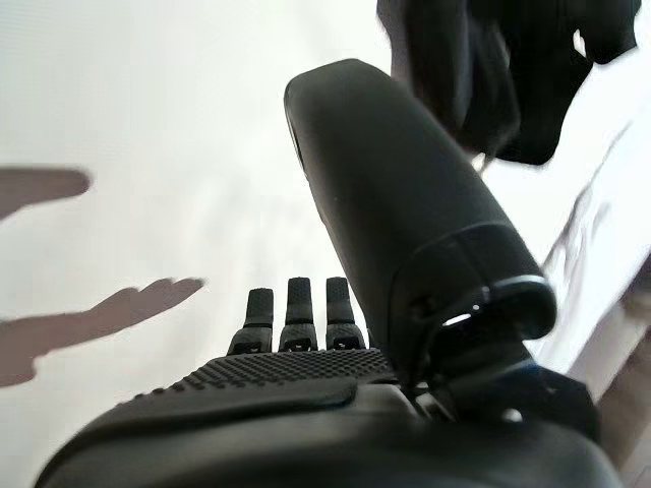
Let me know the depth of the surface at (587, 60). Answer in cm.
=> About 29.6cm
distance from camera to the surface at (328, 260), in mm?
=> About 372mm
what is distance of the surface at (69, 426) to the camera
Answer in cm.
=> About 28.6cm
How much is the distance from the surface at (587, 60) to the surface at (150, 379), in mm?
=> About 530mm
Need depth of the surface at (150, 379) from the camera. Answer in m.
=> About 0.312m
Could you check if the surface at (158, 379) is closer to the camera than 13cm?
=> No
